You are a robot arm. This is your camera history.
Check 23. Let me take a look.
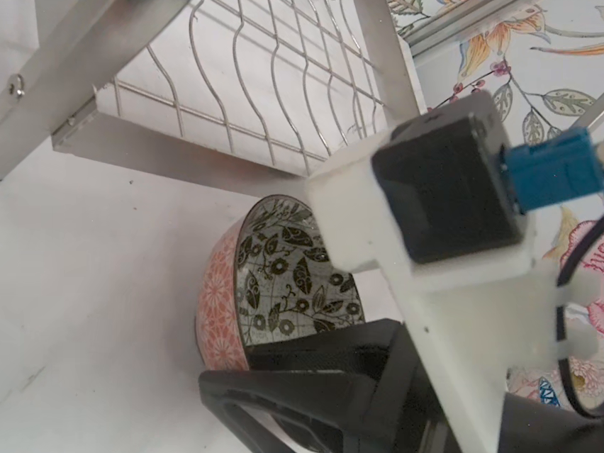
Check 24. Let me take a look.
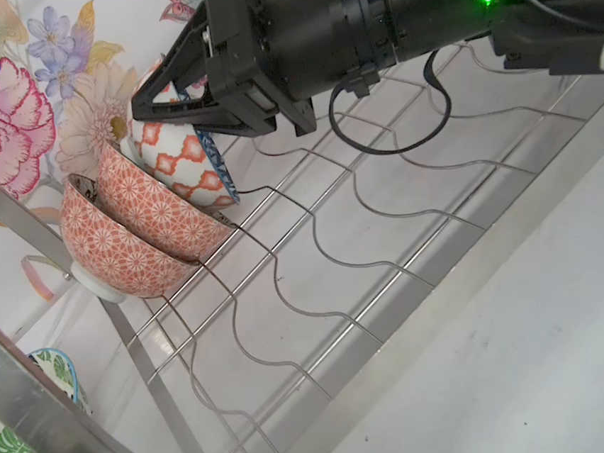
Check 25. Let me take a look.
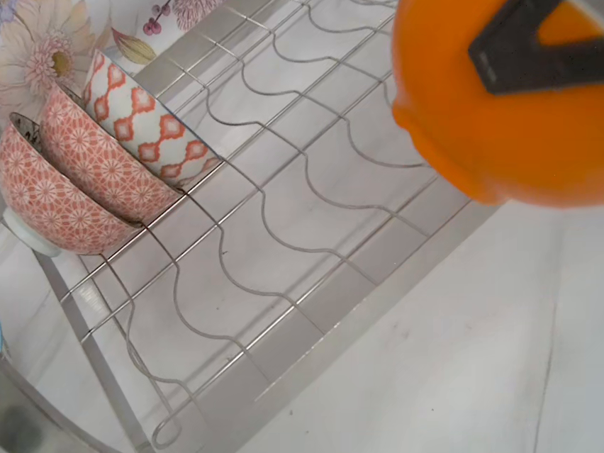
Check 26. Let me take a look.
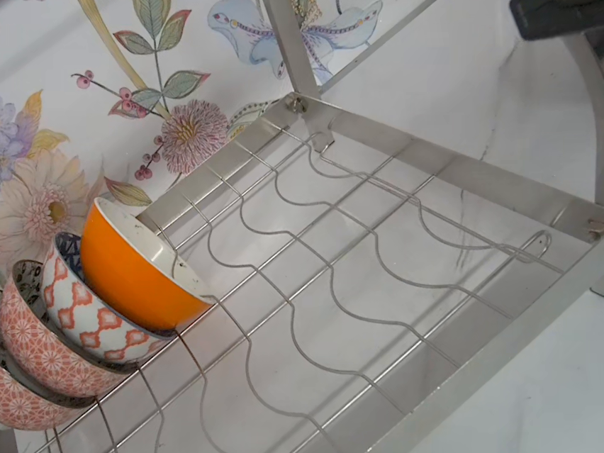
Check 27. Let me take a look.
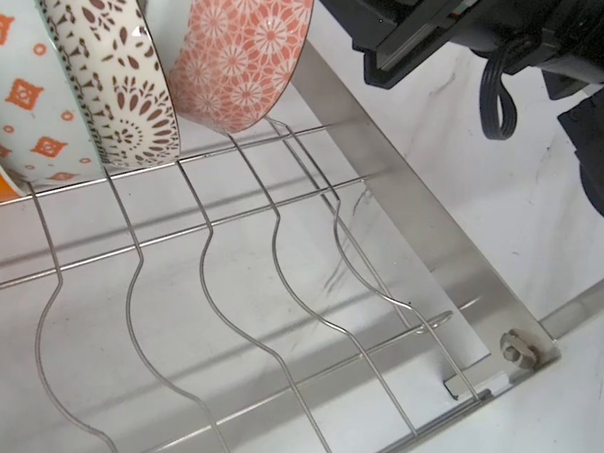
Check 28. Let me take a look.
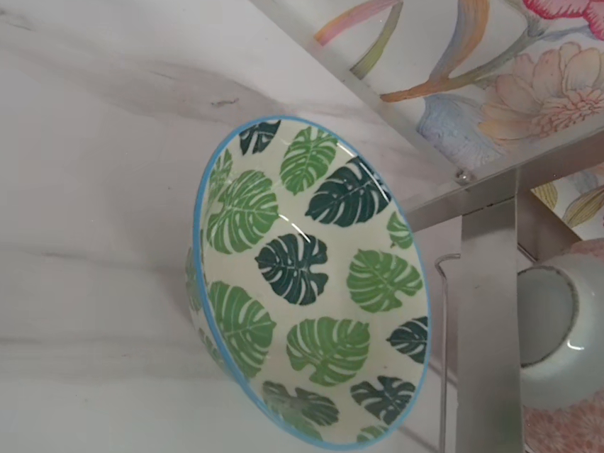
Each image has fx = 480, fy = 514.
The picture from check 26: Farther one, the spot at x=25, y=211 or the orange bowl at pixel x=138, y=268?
spot at x=25, y=211
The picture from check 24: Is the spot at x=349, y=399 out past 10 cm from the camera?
yes
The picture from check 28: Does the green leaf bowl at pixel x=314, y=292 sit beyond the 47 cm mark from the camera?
no
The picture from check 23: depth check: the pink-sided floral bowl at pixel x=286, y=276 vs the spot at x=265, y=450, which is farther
pink-sided floral bowl at pixel x=286, y=276
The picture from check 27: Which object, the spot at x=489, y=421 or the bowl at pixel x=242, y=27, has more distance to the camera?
spot at x=489, y=421
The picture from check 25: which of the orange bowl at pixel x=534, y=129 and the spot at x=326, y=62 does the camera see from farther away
spot at x=326, y=62
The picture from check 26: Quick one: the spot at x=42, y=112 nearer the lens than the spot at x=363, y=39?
yes
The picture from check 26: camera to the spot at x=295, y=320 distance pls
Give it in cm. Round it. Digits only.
37
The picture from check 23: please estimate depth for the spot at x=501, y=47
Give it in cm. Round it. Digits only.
84
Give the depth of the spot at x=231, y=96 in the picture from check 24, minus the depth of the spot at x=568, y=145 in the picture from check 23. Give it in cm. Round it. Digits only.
12
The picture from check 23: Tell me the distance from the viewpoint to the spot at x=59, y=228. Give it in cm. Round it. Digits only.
19
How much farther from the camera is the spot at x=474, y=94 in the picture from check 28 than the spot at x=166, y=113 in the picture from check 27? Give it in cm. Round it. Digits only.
21
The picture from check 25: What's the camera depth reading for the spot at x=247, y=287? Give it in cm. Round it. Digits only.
33
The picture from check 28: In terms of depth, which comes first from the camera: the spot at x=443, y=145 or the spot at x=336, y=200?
spot at x=336, y=200
